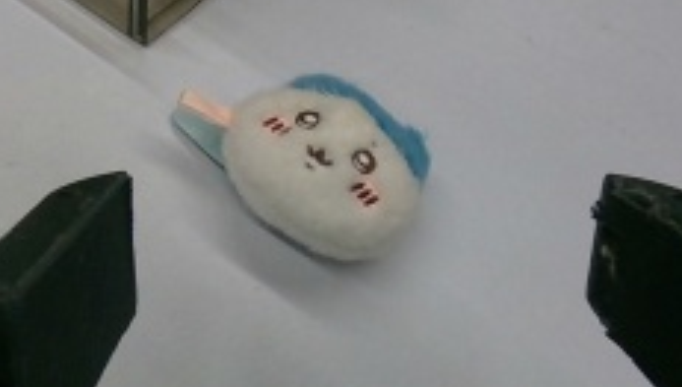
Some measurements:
What is the Euclidean distance between the spot at (302,39) and the spot at (160,364) in centimeters? 14.0 cm
What is the Euclidean distance between the spot at (408,161) and the spot at (228,45) in centimeters? 9.2 cm
What is the Euclidean distance between the spot at (134,90) and the spot at (125,382) in centimeters? 10.1 cm
Depth to the spot at (160,364), please. Answer in centimeters. 17.4 cm
Check whether the distance from the camera to the spot at (134,90) is below 10 cm. Return a boolean. false
